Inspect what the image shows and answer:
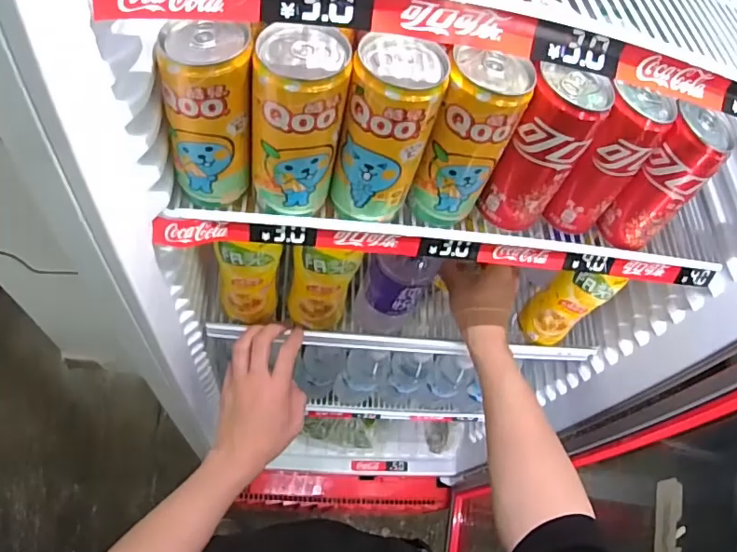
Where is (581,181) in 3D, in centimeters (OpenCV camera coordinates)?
(16.4, -7.1, 41.0)

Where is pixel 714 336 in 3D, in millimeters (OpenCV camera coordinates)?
(360, 57, 511)

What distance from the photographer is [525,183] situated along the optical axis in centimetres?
41.2

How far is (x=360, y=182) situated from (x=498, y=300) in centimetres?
29.7

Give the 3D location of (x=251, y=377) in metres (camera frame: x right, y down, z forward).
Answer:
(-0.121, 0.106, 0.579)

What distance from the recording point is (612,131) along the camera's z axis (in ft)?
1.17

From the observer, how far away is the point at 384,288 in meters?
0.57

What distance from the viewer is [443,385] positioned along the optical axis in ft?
2.98

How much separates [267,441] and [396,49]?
0.41m

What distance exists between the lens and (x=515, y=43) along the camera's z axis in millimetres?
249

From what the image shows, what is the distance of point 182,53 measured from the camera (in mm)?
296

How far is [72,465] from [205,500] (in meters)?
1.15

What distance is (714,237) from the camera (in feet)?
1.63

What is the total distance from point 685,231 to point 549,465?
0.849ft

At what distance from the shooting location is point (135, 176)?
32.9cm

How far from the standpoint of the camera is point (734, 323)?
483 millimetres
